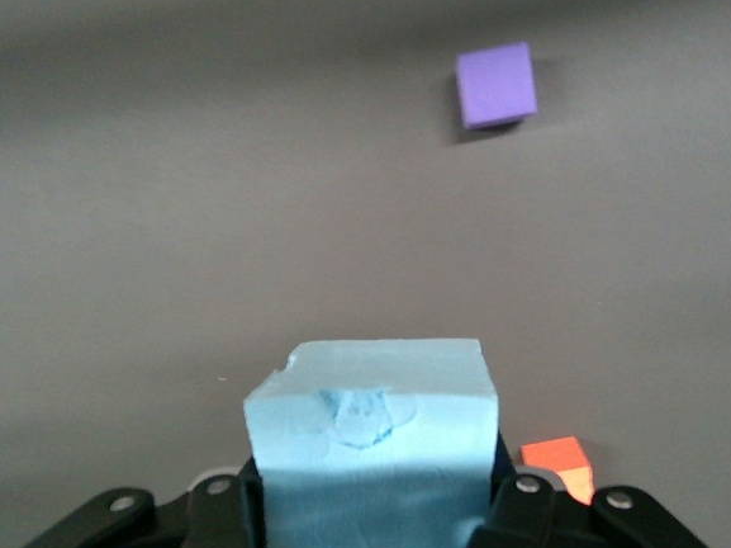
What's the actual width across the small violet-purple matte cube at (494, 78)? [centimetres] about 6.5cm
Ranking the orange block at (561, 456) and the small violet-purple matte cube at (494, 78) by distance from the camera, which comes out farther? the orange block
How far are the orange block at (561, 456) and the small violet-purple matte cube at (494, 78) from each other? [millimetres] about 389mm
